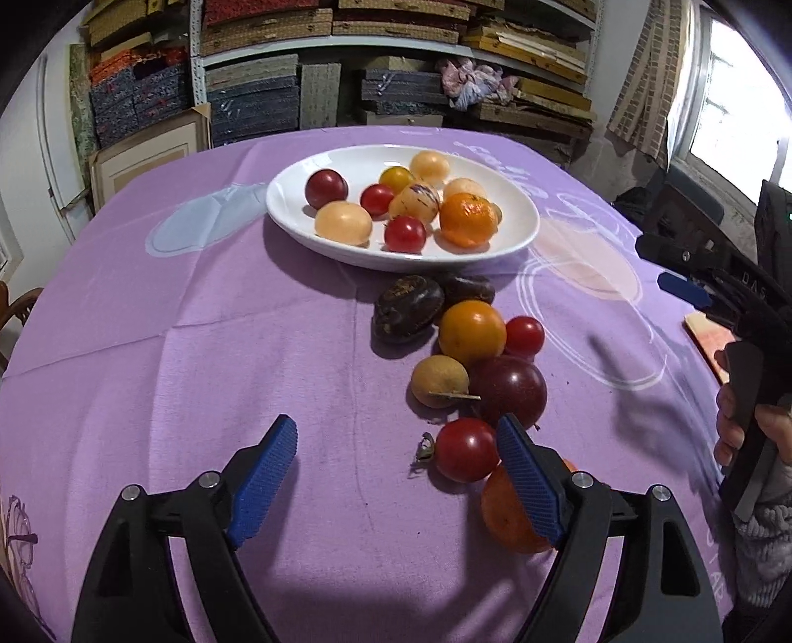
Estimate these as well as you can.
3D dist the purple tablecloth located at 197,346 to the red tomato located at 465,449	0.172 m
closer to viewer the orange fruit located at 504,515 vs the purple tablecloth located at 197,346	The orange fruit
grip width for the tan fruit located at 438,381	0.029 m
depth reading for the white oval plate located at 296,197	0.266 m
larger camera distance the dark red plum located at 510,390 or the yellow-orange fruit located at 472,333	The yellow-orange fruit
